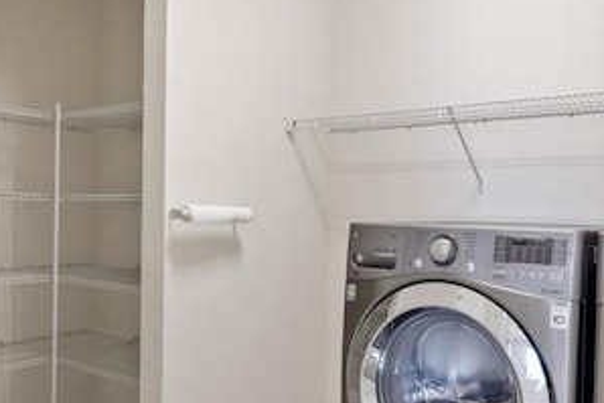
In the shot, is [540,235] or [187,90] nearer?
[540,235]

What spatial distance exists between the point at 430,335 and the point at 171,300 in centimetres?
88

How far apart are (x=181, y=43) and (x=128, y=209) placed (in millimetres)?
1023

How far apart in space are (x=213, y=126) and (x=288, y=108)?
0.39m

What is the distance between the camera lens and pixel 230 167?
6.78 ft

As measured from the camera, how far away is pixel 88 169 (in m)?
2.87

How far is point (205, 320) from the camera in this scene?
1.98 m

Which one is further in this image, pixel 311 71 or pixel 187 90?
pixel 311 71

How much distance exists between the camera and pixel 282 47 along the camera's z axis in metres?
2.27

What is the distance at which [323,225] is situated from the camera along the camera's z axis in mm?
2471

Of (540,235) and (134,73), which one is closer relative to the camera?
(540,235)

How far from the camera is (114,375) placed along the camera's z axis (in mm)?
2173

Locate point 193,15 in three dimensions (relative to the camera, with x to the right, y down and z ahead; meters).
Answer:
(-0.32, -0.59, 1.96)

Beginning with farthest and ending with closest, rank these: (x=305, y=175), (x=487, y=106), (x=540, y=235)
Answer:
(x=305, y=175), (x=487, y=106), (x=540, y=235)

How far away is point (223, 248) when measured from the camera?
80.5 inches

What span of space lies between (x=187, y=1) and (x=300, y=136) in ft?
2.17

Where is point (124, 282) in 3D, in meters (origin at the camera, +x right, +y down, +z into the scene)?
(-0.62, 0.30, 2.25)

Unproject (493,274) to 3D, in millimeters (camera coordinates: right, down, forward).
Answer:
(418, 159, 1191)

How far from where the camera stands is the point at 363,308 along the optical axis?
1.42 metres

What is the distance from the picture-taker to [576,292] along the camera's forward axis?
1.08m

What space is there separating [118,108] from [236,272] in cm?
70

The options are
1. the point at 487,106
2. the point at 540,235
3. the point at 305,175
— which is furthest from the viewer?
the point at 305,175

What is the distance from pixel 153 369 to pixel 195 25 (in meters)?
1.10
